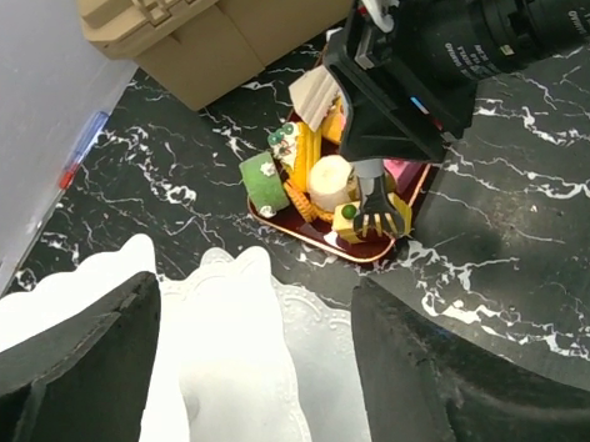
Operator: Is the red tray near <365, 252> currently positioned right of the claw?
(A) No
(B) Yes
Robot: B
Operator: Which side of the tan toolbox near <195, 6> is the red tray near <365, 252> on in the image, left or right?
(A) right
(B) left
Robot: A
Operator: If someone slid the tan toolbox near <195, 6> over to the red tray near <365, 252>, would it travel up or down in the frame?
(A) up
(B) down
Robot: B
